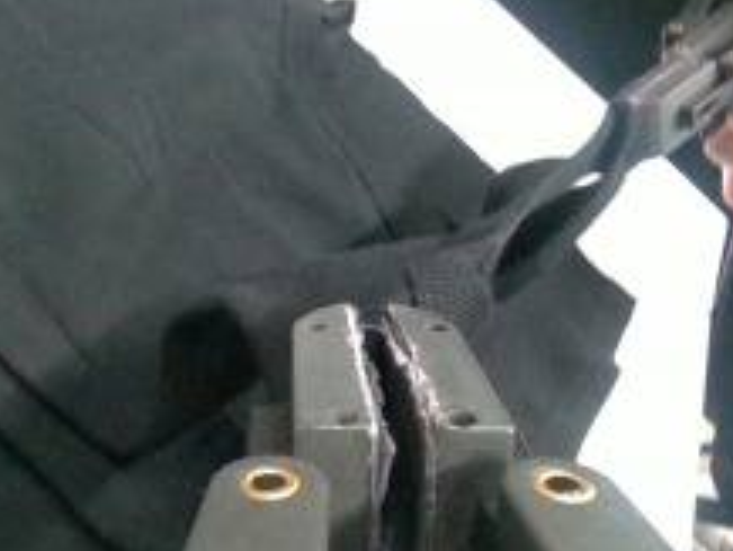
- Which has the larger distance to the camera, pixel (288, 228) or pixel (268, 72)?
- I think pixel (268, 72).
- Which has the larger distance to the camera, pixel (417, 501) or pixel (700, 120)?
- I think pixel (700, 120).
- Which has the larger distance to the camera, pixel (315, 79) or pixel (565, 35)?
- I think pixel (565, 35).
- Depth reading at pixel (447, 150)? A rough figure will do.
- Roughly 14 in from the viewpoint.
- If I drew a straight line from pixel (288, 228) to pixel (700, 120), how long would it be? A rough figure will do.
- Roughly 6 in in a straight line.
